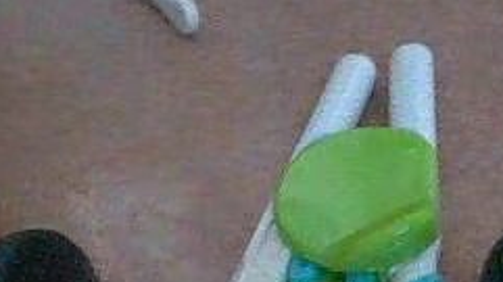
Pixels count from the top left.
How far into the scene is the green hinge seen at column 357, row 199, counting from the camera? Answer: 0.107 m.
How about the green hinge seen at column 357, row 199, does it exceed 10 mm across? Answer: Yes.
